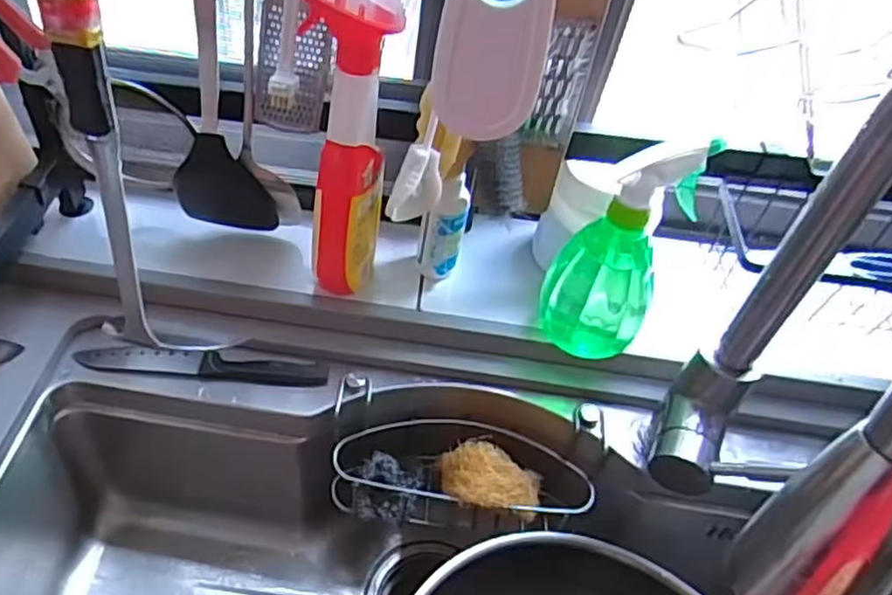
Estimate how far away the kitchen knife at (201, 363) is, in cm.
62.7
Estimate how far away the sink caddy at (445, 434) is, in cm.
63.8
